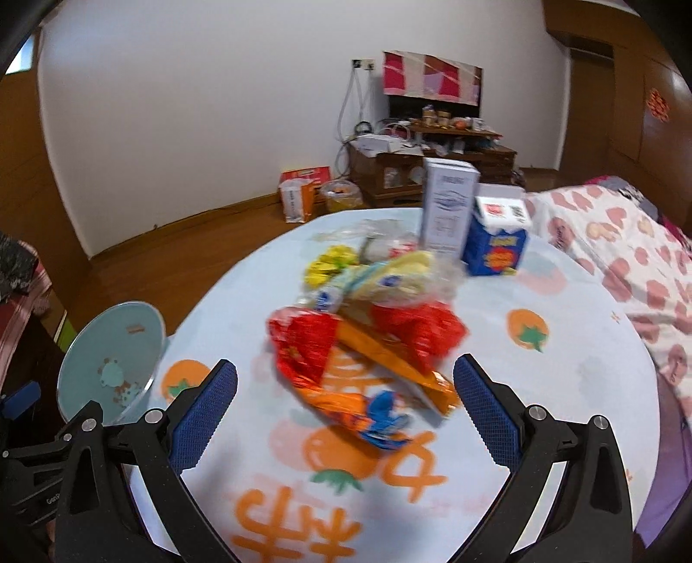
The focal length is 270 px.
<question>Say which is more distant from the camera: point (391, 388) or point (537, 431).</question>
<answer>Point (391, 388)</answer>
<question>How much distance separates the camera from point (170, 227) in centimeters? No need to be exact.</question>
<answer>About 175cm</answer>
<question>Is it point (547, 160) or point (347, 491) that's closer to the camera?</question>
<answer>Point (347, 491)</answer>
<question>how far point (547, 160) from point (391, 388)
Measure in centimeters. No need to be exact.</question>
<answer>About 413cm</answer>
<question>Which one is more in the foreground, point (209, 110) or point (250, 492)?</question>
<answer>Point (250, 492)</answer>
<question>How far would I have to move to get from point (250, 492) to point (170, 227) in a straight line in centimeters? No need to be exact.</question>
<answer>About 214cm</answer>
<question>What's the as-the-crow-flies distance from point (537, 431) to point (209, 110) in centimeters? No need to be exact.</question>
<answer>About 203cm</answer>
